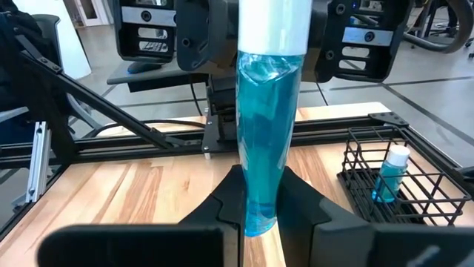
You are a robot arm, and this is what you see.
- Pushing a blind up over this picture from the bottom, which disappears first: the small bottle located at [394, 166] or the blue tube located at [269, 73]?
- The small bottle.
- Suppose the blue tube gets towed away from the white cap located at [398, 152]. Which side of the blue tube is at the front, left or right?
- Left.
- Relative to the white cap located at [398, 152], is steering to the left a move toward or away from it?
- Away from.
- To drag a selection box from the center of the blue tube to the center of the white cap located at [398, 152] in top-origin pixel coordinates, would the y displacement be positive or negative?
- Positive.
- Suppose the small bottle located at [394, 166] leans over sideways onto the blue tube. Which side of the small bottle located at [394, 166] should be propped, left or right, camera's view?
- Left.
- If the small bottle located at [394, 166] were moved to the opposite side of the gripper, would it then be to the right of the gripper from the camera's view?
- No.
